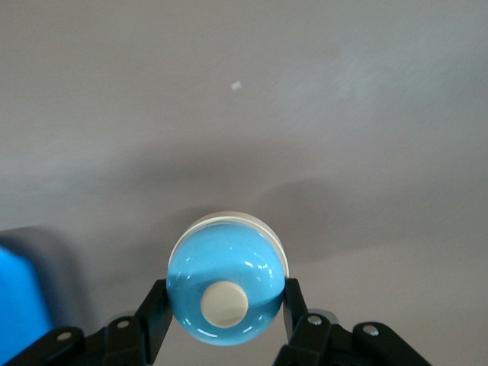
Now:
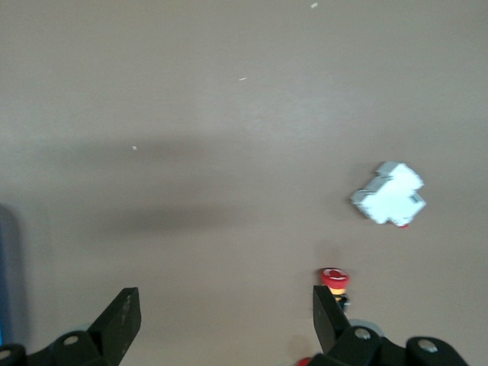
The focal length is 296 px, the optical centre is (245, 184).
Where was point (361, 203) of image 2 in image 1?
out of view
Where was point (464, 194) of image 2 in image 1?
out of view
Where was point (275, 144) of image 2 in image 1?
out of view
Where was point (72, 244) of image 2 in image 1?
[157, 277]
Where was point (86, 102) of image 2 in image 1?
[137, 24]
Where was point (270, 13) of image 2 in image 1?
out of view
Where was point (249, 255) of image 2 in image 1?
[470, 248]
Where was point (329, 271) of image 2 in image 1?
out of view
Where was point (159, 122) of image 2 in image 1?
[270, 29]
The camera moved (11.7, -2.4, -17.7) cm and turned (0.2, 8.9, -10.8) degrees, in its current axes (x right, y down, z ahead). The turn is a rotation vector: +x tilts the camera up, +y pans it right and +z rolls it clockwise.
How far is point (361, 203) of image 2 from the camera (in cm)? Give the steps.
Same point in image 1: out of view, so can't triangulate
Depth by eye ~ 38.8 cm
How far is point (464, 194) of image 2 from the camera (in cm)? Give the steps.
Same point in image 1: out of view, so can't triangulate
Depth by eye ~ 42.5 cm
